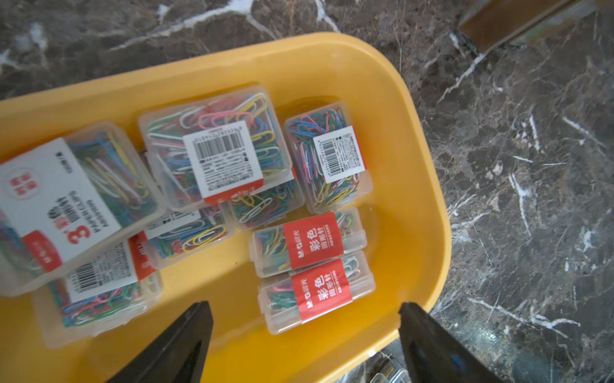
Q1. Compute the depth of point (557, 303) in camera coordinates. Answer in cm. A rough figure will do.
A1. That's 25 cm.

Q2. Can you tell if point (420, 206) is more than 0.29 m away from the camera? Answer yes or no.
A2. no

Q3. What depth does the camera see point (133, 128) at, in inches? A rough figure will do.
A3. Approximately 4 in.

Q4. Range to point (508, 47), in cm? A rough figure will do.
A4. Approximately 24 cm.

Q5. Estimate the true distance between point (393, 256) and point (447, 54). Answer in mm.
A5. 204 mm or so.

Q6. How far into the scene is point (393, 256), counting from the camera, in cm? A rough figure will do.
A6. Close to 16 cm.

